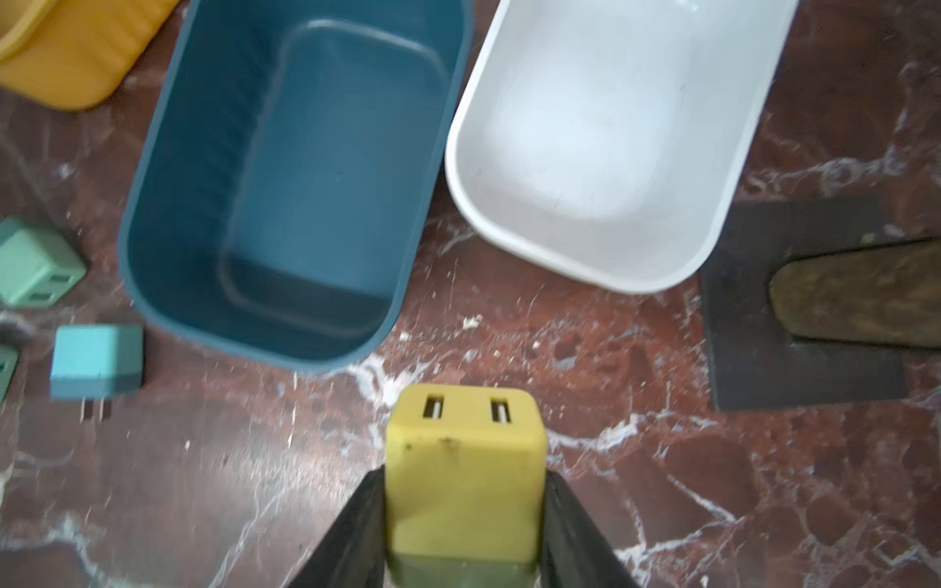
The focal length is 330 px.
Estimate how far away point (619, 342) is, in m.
0.250
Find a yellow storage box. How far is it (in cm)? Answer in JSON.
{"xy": [73, 45], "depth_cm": 21.7}
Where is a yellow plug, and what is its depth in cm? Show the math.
Pixel: (465, 437)
Endpoints: (385, 468), (544, 478)
Size in pixels = √((544 - 385)² + (478 - 468)²) = 159 px
Real size ≈ 3.9 cm
Depth = focal length · real size / size in pixels = 330 · 3.9 / 159 = 8.1 cm
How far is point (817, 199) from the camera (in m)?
0.255
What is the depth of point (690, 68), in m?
0.258
